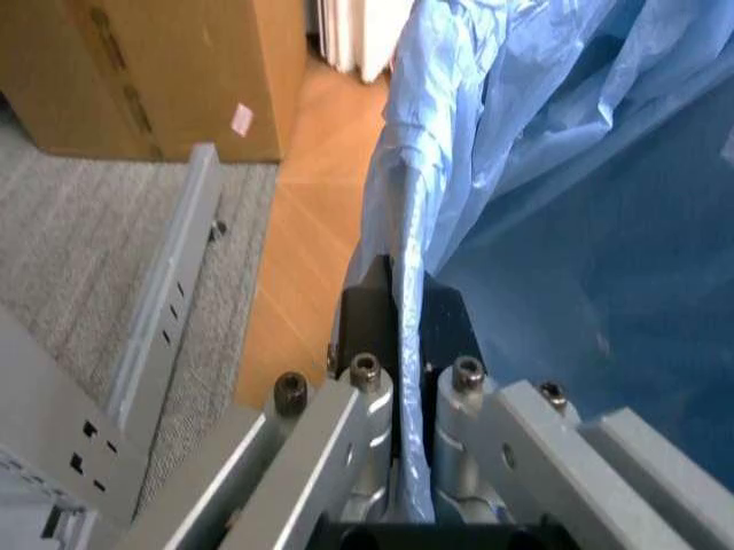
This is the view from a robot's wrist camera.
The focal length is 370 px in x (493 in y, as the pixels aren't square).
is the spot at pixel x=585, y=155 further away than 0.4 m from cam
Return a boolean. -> false
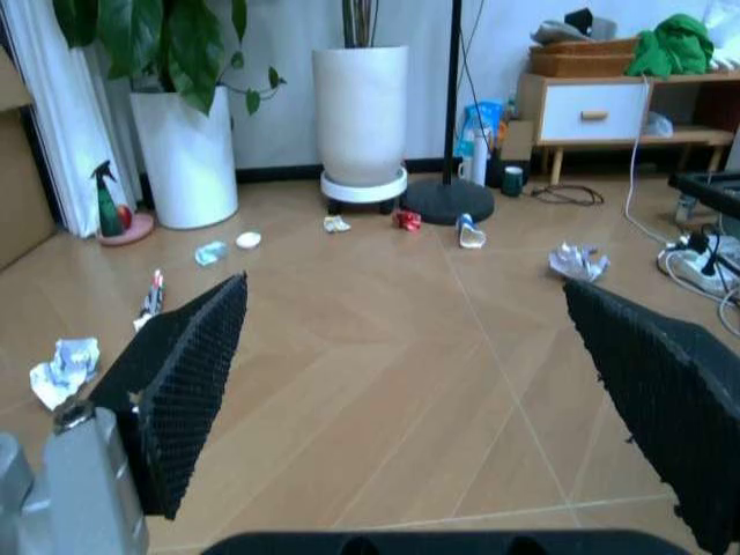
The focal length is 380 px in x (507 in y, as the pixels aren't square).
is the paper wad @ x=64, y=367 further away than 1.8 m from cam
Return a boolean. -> false
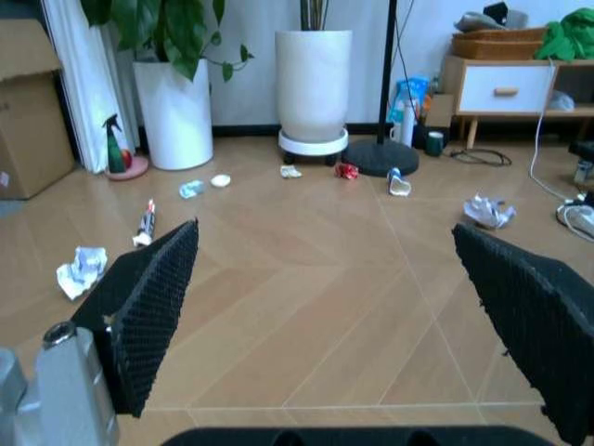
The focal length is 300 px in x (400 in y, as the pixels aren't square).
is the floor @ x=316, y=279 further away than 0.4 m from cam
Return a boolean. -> true
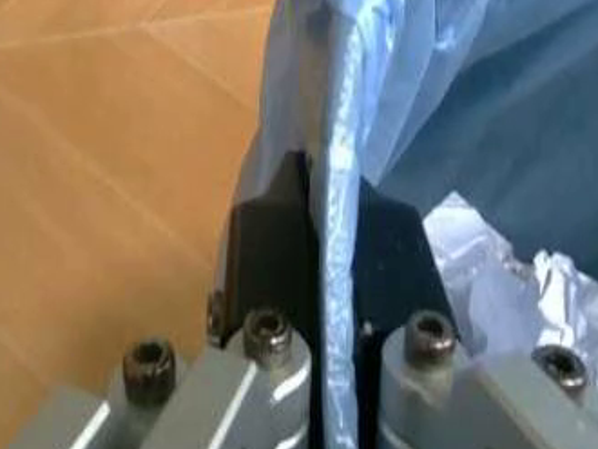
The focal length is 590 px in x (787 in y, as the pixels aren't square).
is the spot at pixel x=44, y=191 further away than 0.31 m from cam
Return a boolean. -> true
